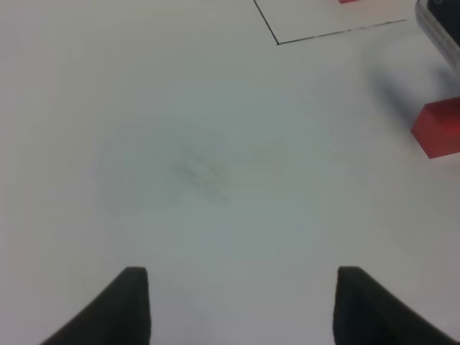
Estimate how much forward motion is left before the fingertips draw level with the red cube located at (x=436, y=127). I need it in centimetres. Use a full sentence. The red cube located at (x=436, y=127) lies ahead of the gripper tips, along the gripper axis, by 29.8 centimeters.
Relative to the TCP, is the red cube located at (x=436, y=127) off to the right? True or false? True.
